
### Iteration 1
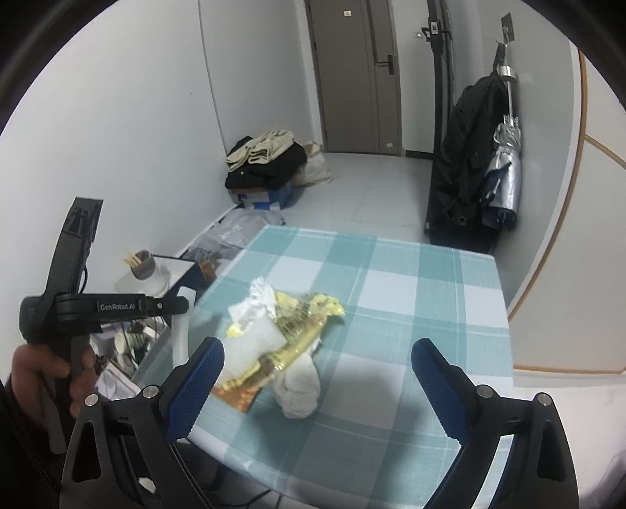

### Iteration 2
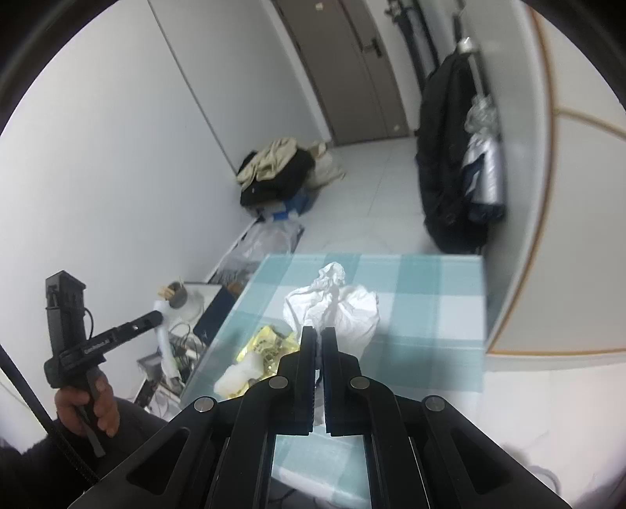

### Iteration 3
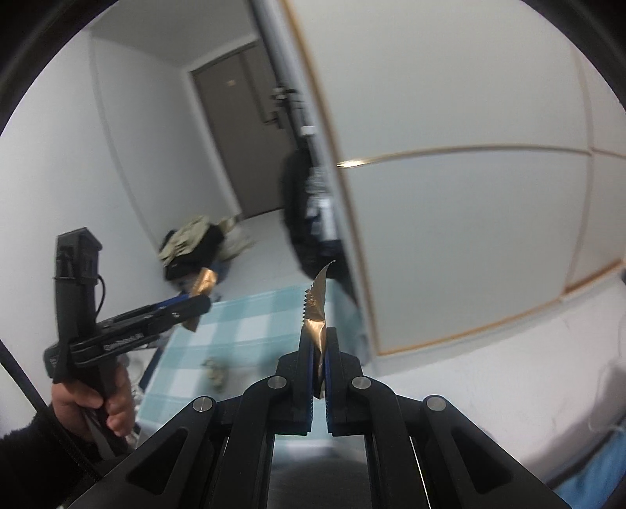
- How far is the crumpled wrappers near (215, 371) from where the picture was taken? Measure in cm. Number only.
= 42.4
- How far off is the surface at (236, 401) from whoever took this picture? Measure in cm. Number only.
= 7.1
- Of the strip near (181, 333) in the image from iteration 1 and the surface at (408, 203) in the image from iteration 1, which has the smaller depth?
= strip near (181, 333) in the image from iteration 1
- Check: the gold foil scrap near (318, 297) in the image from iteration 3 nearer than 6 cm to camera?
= No
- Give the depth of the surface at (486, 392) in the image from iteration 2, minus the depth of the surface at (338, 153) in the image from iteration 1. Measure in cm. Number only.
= -178.1
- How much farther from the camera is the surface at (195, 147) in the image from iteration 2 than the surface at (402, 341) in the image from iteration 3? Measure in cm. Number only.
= 38.7
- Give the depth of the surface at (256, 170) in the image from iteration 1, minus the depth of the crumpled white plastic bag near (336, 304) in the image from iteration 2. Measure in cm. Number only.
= 96.9
